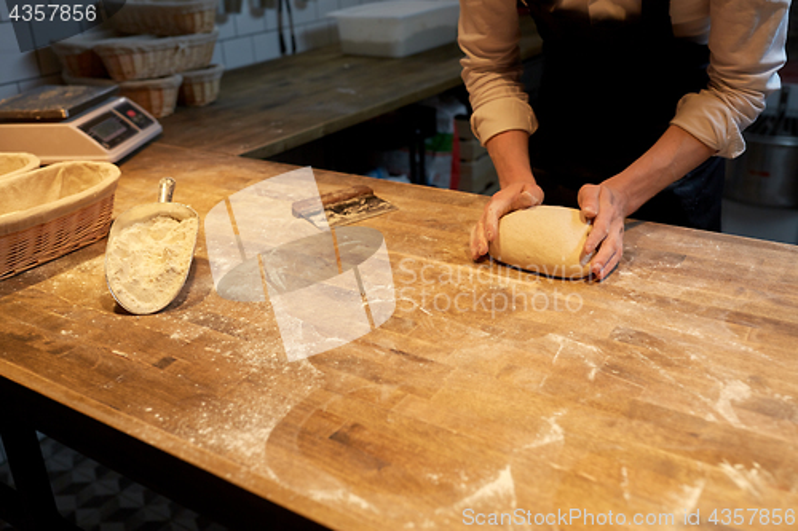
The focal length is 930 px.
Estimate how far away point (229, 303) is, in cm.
146.1
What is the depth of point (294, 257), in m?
1.581
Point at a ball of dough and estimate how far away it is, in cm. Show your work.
Location: (545, 241)
Endpoints: (497, 236), (583, 246)
Span in pixels = √((583 − 497)² + (246 − 236)²) = 87 px
True span ≈ 14.1 cm
Distance from the camera = focal length × true span / span in pixels = 930 × 14.1 / 87 = 150.7 cm
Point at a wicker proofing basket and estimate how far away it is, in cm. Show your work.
Location: (155, 55)
Endpoints: (102, 61), (213, 50)
Span in pixels = √((213 − 102)² + (61 − 50)²) = 112 px
True span ≈ 29.5 cm
Distance from the camera = focal length × true span / span in pixels = 930 × 29.5 / 112 = 245.0 cm
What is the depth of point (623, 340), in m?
1.323
